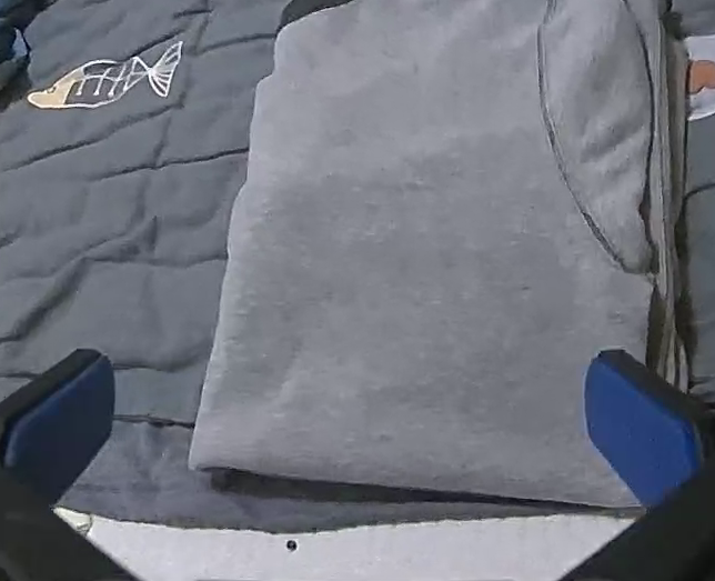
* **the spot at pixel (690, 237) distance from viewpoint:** 15 inches.
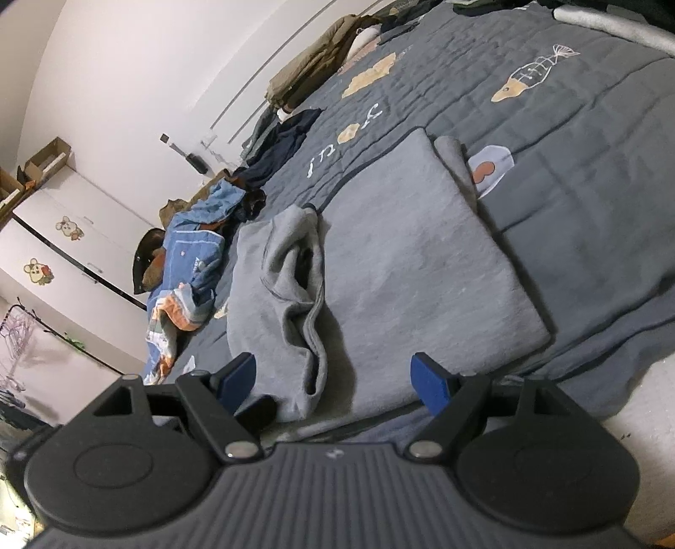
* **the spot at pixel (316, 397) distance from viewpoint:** 9 inches.
